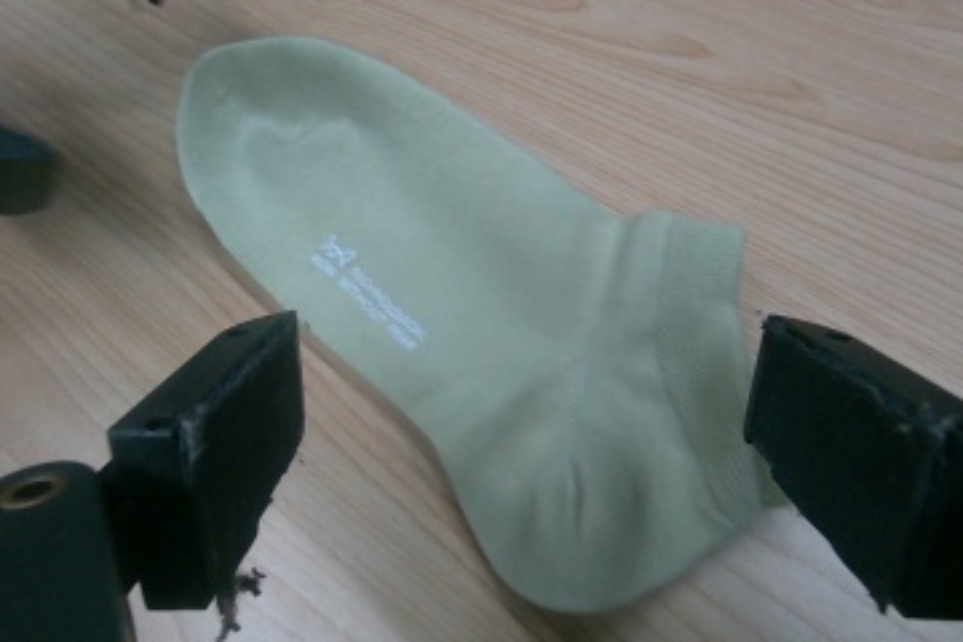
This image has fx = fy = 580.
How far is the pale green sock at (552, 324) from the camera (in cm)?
15.9
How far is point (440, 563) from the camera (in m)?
0.132
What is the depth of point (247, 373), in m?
0.076
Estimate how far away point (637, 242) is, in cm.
14.9
